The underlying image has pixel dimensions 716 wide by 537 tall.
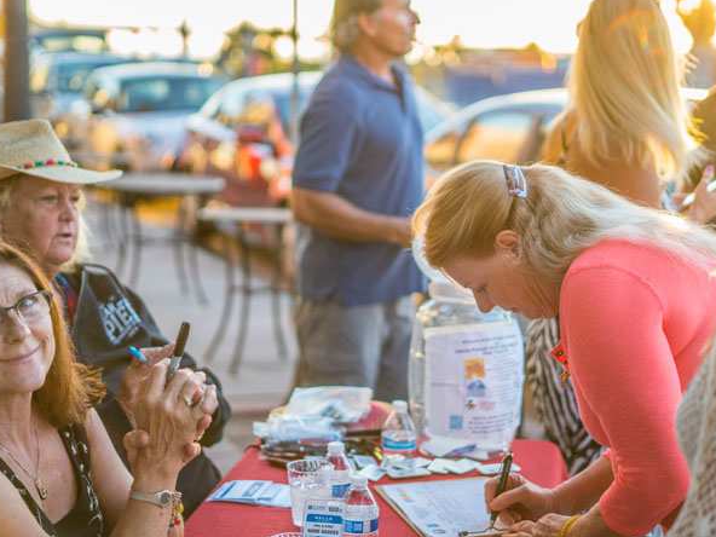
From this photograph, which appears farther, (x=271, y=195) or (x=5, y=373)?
(x=271, y=195)

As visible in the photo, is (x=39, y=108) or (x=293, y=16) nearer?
(x=293, y=16)

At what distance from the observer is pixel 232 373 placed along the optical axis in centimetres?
660

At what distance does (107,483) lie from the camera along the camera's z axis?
2.38 metres

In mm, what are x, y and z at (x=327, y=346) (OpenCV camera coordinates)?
(-110, 280, 3966)

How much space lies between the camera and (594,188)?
87.7 inches

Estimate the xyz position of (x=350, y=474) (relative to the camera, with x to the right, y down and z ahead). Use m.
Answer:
(-0.02, 0.45, 2.42)

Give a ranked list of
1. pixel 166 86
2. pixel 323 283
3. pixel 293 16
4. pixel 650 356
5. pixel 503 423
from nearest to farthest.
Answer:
pixel 650 356 → pixel 503 423 → pixel 323 283 → pixel 293 16 → pixel 166 86

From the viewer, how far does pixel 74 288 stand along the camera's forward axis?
3005 millimetres

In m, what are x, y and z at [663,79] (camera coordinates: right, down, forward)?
(0.89, -0.55, 3.20)

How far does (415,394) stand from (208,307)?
17.5 ft

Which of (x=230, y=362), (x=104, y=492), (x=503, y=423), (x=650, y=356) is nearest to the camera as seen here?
(x=650, y=356)

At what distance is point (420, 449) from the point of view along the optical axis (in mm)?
2932

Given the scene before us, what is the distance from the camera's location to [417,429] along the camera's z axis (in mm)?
3200

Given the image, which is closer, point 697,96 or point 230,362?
point 697,96

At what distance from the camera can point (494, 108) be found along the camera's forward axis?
7.61 meters

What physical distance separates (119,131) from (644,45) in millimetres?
10819

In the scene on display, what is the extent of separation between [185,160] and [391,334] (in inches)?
334

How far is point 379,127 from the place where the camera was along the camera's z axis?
400 centimetres

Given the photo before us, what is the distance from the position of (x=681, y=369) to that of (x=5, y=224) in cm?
179

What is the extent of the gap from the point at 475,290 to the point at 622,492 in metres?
0.49

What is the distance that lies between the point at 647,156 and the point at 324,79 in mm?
1398

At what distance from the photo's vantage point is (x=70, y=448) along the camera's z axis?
2.32 m
